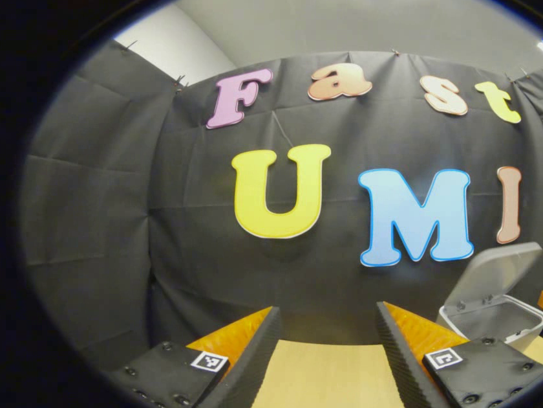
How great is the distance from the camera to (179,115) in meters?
0.94

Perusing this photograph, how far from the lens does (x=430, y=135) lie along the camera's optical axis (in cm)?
54.9

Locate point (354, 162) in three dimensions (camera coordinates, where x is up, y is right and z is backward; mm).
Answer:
(160, 265, -626)

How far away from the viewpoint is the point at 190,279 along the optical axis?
767mm

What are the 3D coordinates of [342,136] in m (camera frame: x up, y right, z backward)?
(0.271, 0.232, -0.653)

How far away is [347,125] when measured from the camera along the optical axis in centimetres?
65.3

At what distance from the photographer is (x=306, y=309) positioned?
1.988 feet

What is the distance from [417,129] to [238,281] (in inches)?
35.64

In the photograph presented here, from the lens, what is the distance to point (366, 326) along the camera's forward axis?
1.742 feet

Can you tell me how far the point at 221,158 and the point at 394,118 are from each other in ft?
2.23

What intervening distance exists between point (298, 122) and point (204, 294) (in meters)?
0.83

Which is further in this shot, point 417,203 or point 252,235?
point 252,235

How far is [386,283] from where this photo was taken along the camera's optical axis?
1.746 feet

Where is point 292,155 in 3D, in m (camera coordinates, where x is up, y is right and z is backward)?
(0.190, 0.066, -0.691)

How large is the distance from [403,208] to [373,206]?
0.10 m

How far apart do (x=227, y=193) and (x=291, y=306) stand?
0.50 meters

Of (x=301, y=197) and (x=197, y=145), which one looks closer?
(x=301, y=197)

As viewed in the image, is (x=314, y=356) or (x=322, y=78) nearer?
(x=314, y=356)

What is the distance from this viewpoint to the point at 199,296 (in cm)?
74.6

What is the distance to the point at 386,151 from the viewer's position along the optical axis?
59.7 centimetres

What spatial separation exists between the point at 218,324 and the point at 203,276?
0.24m
